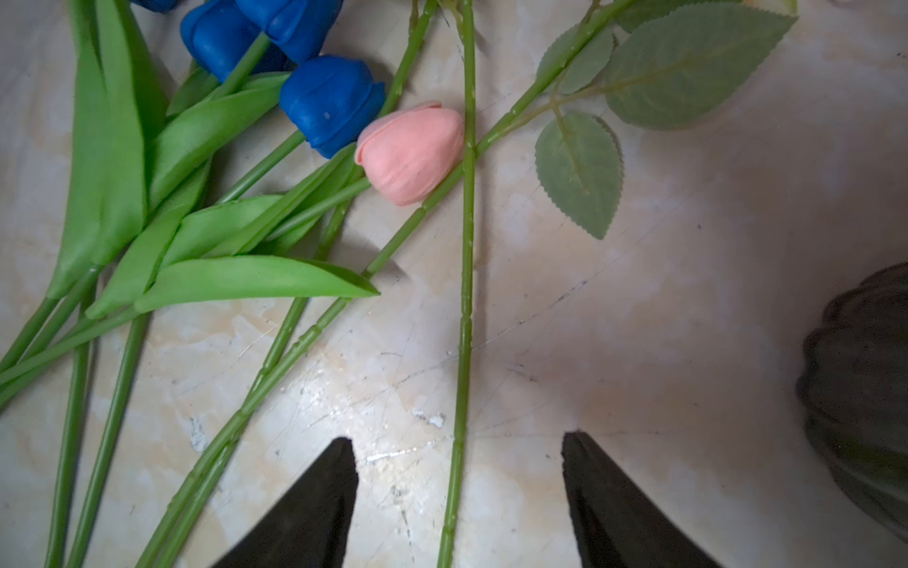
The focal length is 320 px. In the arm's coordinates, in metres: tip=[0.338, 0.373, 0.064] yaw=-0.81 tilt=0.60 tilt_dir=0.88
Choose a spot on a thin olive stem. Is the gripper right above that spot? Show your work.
Thin olive stem: at (468, 30)
Where the gripper would land: (467, 415)
Offset right in the picture ≈ 0.001 m
Offset up in the picture ≈ 0.159 m
Picture right, in the arm's axes = (cos(yaw), sin(yaw)) = (cos(-0.81), sin(-0.81)) = (0.689, -0.724)
Picture up, in the arm's axes = (-sin(yaw), cos(yaw)) = (0.724, 0.689)
Move = offset right × picture right + offset up × picture up = 0.001 × (0.689, -0.724) + 0.159 × (0.724, 0.689) = (0.116, 0.109) m
New position = tip + move = (0.338, 0.373) + (0.116, 0.109) = (0.454, 0.482) m
Distance to move = √(0.116² + 0.109²) = 0.159 m
Lined up (within 0.02 m)? 0.159 ≥ 0.02, so no
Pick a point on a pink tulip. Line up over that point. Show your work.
Pink tulip: at (408, 146)
Where the gripper would land: (467, 415)
Offset right in the picture ≈ -0.022 m
Offset up in the picture ≈ 0.101 m
Picture right, in the arm's axes = (cos(yaw), sin(yaw)) = (cos(-0.81), sin(-0.81)) = (0.689, -0.724)
Picture up, in the arm's axes = (-sin(yaw), cos(yaw)) = (0.724, 0.689)
Move = offset right × picture right + offset up × picture up = -0.022 × (0.689, -0.724) + 0.101 × (0.724, 0.689) = (0.058, 0.086) m
New position = tip + move = (0.338, 0.373) + (0.058, 0.086) = (0.396, 0.459) m
Distance to move = √(0.058² + 0.086²) = 0.104 m
Lined up before the move (within 0.02 m)? 0.104 ≥ 0.02, so no
